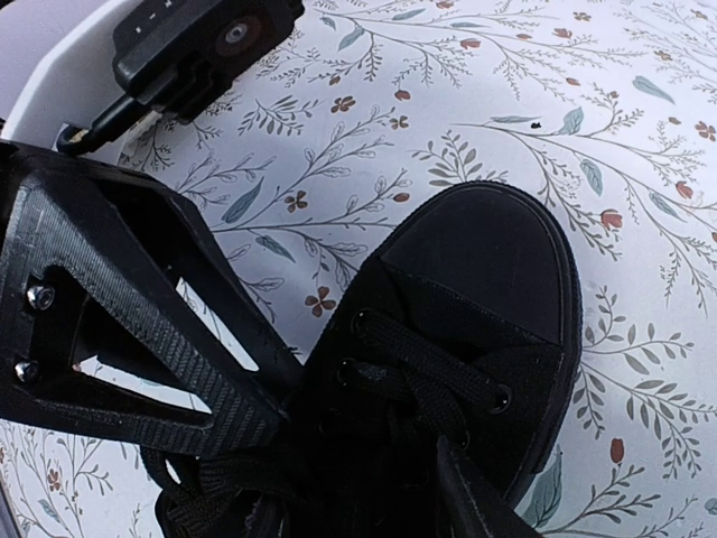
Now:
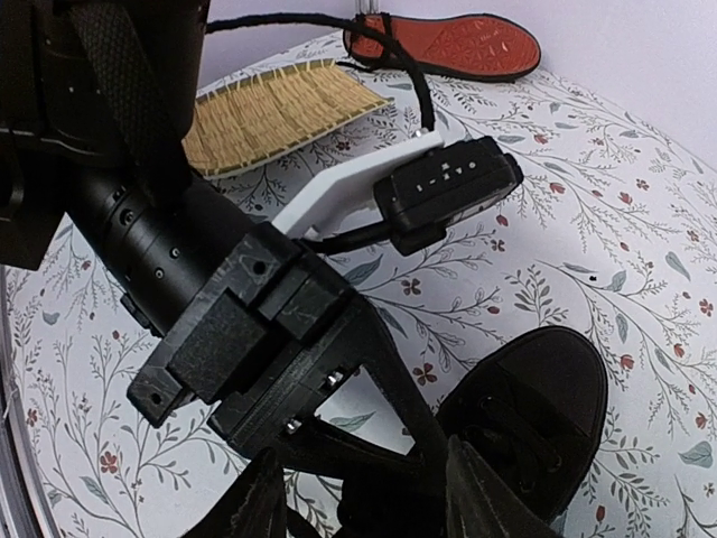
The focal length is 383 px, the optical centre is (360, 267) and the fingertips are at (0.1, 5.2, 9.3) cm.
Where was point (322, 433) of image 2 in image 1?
[83, 382]
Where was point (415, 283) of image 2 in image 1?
[300, 195]
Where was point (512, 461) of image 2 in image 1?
[412, 407]
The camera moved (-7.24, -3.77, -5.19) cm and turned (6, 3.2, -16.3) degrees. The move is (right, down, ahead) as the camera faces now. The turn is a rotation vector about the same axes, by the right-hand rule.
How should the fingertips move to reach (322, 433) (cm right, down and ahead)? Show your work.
Match in image 1: (83, 382)
Lens distortion: too large to triangulate
Depth by eye ≈ 12.7 cm
Right of the camera ≈ -1.4 cm
Down from the camera ≈ 5.9 cm
From the fingertips = (right, down, depth) - fingertips = (-1.4, 5.9, 12.7) - (0.1, 5.2, 9.3) = (-1.5, 0.7, 3.4) cm
Would closing now pinch that exact spot? no
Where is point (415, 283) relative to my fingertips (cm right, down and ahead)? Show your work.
Match in image 1: (300, 195)
Lens distortion: small
Without the rotation = (300, 195) rotated by (-6, -3.2, 16.3) degrees = (296, 218)
Parallax in x = 296 - 415 = -119 px
Pixels from centre = 296 - 360 = -64 px
Depth = (focal length × move right - pixels from centre × move ahead) / parallax = (383 × (-7.24) - (-64) × (-5.19)) / (-119) = (-2772.92 - 332.16) / (-119) = -3105.08 / (-119) = 26.1 cm
Right of the camera = (x - centre x) × depth / focal length = (415 - 360) × 26.1 / 383 = 3.7 cm
Down from the camera = (y - centre y) × depth / focal length = (283 - 267) × 26.1 / 383 = 1.1 cm
From the fingertips = (right, down, depth) - fingertips = (3.7, 1.1, 26.1) - (0.1, 5.2, 9.3) = (3.6, -4.1, 16.8) cm
Would closing now pinch that exact spot? no
